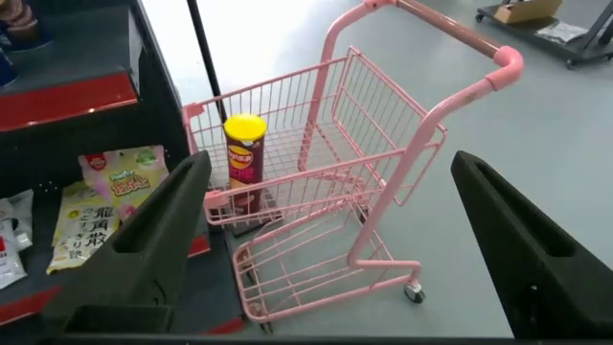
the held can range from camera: Not found
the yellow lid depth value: 52.4 centimeters
